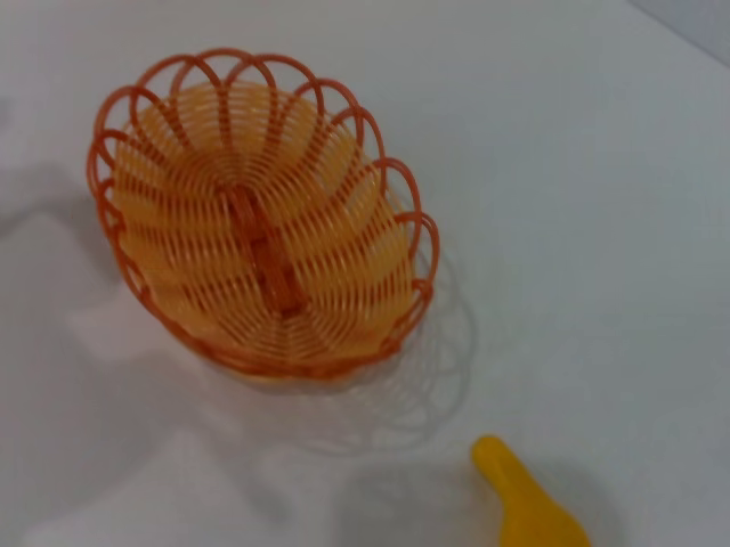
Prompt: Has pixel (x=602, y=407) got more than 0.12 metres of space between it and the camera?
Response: Yes.

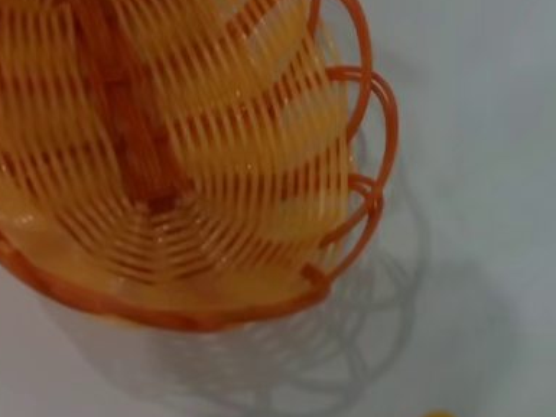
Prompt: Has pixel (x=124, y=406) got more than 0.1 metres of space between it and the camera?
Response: Yes.

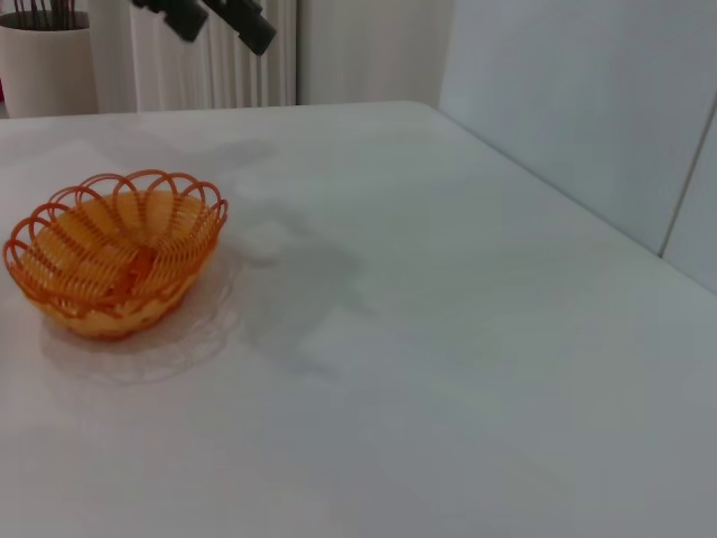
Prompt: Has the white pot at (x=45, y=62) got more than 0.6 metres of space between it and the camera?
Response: Yes.

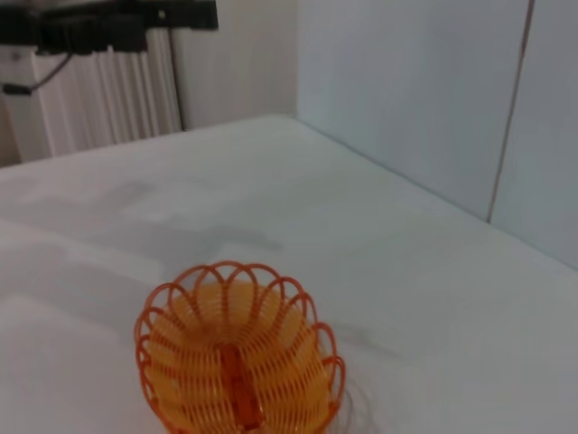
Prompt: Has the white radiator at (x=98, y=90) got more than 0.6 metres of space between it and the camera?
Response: Yes.

